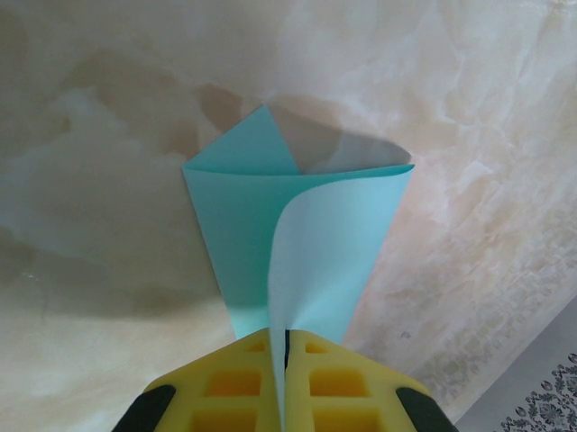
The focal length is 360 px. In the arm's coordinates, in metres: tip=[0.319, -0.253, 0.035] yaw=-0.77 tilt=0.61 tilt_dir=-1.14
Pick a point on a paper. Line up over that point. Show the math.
Paper: at (293, 238)
Spot straight below the gripper: (253, 304)
Error right in the picture ≈ 0.013 m
Error up in the picture ≈ 0.020 m
Picture right, in the arm's axes = (cos(yaw), sin(yaw)) = (cos(-0.77), sin(-0.77)) = (0.718, -0.696)
Picture up, in the arm's axes = (-sin(yaw), cos(yaw)) = (0.696, 0.718)
Move = error right * picture right + error up * picture up = 0.013 * (0.718, -0.696) + 0.020 * (0.696, 0.718) = (0.023, 0.005) m
Goal = tip + move = (0.319, -0.253) + (0.023, 0.005) = (0.342, -0.248) m
Distance to move = sqrt(0.023^2 + 0.005^2) = 0.024 m
Lined up to begin with (within 0.02 m)? 0.024 >= 0.02, so no
